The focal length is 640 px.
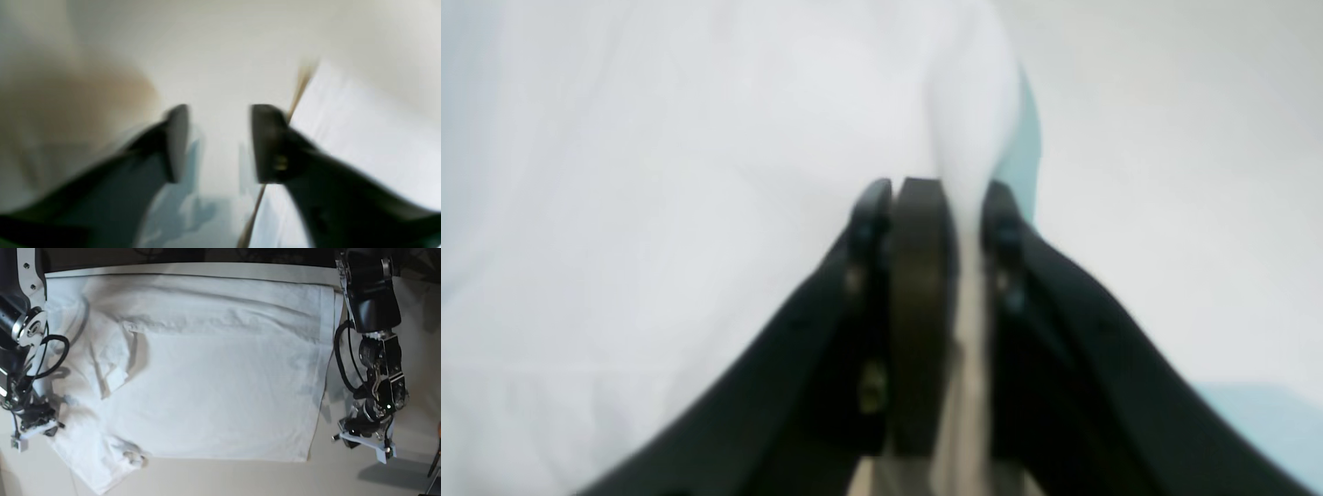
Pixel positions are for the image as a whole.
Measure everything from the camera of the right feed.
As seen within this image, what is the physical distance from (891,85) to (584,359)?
0.084 meters

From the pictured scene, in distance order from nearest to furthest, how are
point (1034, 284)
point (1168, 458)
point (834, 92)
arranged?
point (1168, 458), point (1034, 284), point (834, 92)

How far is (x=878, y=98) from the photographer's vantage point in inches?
4.97

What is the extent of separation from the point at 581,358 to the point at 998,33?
0.106 meters

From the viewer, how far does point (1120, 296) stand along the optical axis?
0.354ft

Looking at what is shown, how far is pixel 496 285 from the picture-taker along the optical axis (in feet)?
0.483

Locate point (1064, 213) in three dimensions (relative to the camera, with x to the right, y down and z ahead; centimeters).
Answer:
(3.3, -0.6, 11.3)

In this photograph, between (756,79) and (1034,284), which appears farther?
(756,79)

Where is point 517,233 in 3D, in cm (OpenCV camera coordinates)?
(-7.8, -0.3, 14.8)

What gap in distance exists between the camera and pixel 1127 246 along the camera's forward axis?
0.356 ft

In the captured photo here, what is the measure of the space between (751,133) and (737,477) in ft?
0.286

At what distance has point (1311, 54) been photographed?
102 millimetres

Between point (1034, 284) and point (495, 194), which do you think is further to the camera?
point (495, 194)

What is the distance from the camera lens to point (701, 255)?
5.29 inches

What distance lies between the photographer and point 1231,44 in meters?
0.107

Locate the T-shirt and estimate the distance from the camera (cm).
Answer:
(611, 151), 14.4 cm

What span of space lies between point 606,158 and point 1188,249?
11.9 cm

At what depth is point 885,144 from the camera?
12.5 cm
